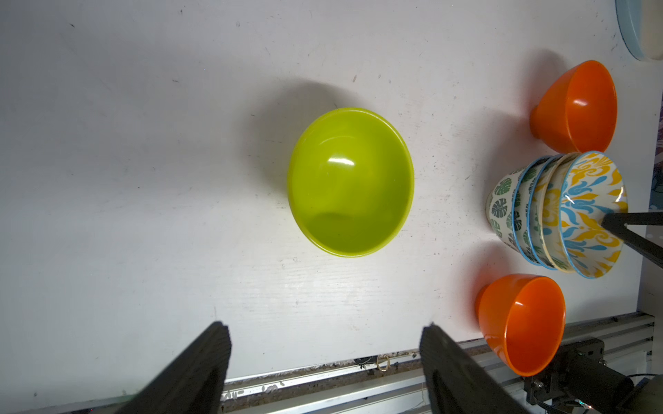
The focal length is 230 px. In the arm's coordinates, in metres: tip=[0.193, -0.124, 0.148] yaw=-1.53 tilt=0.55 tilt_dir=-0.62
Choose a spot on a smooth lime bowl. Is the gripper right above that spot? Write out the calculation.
Smooth lime bowl: pixel (351, 171)
Where the gripper would land: (277, 252)
Offset right in the image ≈ 0.070 m
Offset up in the image ≈ 0.074 m
Image right, in the arm's axes = (cos(yaw), sin(yaw)) = (cos(-1.53), sin(-1.53)) = (0.041, -0.999)
Image up, in the arm's axes = (-sin(yaw), cos(yaw)) = (0.999, 0.041)
Move = offset right × image right + offset up × image up = 0.070 × (0.041, -0.999) + 0.074 × (0.999, 0.041) = (0.077, -0.067) m
Goal = tip + move = (0.193, -0.124) + (0.077, -0.067) = (0.270, -0.191) m
Length of the move = √(0.077² + (-0.067)²) = 0.102 m
Lined up (within 0.02 m)? 0.102 ≥ 0.02, so no
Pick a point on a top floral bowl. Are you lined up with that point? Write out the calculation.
Top floral bowl: pixel (592, 196)
Where the gripper would land: (277, 252)
Offset right in the image ≈ 0.346 m
Offset up in the image ≈ 0.051 m
Image right, in the arm's axes = (cos(yaw), sin(yaw)) = (cos(-1.53), sin(-1.53)) = (0.041, -0.999)
Image up, in the arm's axes = (-sin(yaw), cos(yaw)) = (0.999, 0.041)
Move = offset right × image right + offset up × image up = 0.346 × (0.041, -0.999) + 0.051 × (0.999, 0.041) = (0.065, -0.344) m
Goal = tip + move = (0.193, -0.124) + (0.065, -0.344) = (0.258, -0.468) m
Length of the move = √(0.065² + (-0.344)²) = 0.350 m
Lined up (within 0.02 m)? 0.350 ≥ 0.02, so no
